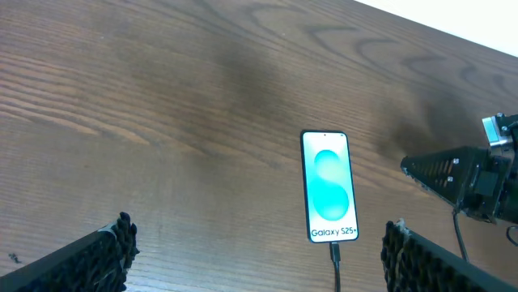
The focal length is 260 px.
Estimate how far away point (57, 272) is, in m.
0.06
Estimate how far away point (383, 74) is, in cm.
47.3
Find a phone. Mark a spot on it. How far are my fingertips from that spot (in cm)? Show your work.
Where the fingertips would meet: at (258, 239), depth ≈ 9.5 cm
Phone: at (332, 218), depth ≈ 36.8 cm
Ahead = object depth − fingertip depth = 36.8 − 9.5 = 27.3 cm
Right of the fingertips ≈ 10.0 cm
Down from the fingertips ≈ 6.7 cm
Total distance = √(ahead² + right² + down²) = √(27.3² + 10.0² + 6.7²) = 29.8 cm
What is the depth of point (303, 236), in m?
0.36
